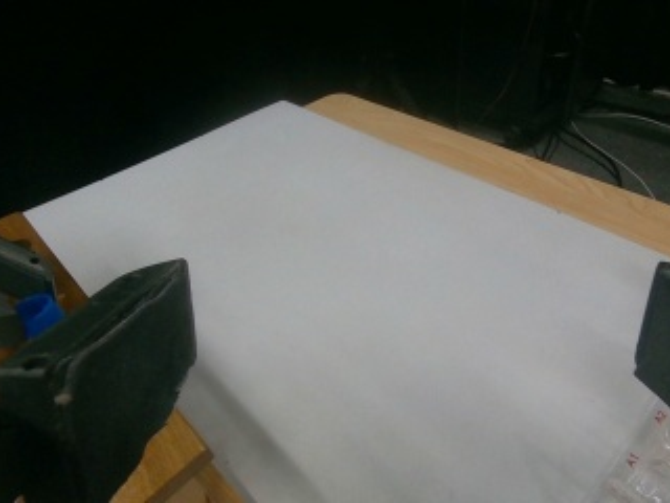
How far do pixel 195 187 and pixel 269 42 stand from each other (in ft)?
2.634

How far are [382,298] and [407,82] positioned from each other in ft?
4.806

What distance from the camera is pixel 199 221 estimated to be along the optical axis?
17.19 inches

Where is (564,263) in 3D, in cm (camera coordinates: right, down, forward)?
(17.4, 0.9, 33.3)

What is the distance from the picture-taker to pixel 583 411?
0.245 meters

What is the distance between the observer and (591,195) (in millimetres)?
421

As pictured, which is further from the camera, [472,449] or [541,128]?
[541,128]

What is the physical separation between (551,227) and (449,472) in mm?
224

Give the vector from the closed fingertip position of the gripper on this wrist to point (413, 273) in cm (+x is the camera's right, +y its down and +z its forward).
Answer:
(4.4, 1.1, 23.4)

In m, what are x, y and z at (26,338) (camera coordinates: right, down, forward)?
(-0.119, 0.034, 0.185)

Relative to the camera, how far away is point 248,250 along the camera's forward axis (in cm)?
39.5

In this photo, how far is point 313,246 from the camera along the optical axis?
0.387 metres

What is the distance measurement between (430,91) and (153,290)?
65.58 inches

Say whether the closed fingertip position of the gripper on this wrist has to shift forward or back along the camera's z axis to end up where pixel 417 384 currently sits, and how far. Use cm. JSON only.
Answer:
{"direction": "forward", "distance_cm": 16.2}

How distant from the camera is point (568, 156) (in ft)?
5.195

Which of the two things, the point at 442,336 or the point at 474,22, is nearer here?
the point at 442,336

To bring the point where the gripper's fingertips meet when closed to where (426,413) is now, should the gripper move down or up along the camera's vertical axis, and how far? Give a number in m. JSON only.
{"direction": "down", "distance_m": 0.087}

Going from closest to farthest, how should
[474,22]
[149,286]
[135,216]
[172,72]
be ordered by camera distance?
[149,286]
[135,216]
[172,72]
[474,22]

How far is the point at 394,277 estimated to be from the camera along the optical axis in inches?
13.58

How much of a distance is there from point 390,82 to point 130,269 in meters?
1.383

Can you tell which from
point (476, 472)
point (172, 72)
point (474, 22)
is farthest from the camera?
point (474, 22)

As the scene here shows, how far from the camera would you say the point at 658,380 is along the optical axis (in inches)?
3.07

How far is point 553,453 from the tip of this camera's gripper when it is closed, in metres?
0.184

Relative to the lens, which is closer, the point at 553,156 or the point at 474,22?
the point at 474,22

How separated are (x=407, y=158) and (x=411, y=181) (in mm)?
44

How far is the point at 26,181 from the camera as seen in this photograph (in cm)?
80.4

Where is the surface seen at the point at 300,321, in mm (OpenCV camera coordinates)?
(-24, 50, 326)
